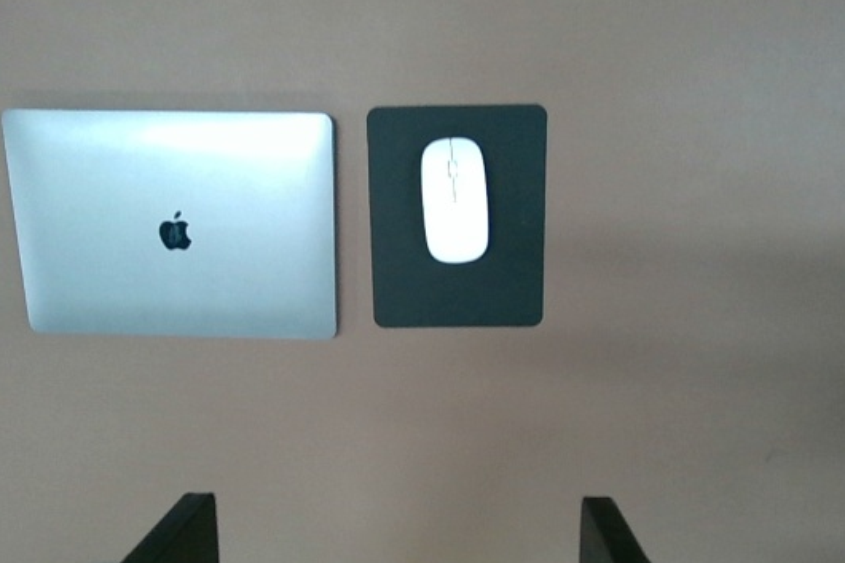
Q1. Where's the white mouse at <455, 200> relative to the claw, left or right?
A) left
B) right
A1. B) right

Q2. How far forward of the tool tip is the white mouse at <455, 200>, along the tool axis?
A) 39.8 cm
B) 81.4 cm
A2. A) 39.8 cm

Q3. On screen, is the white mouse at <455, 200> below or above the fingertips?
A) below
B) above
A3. B) above

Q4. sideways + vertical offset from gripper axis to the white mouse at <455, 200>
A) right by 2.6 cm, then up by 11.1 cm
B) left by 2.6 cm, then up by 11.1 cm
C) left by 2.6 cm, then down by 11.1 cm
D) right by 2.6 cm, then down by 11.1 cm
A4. A) right by 2.6 cm, then up by 11.1 cm

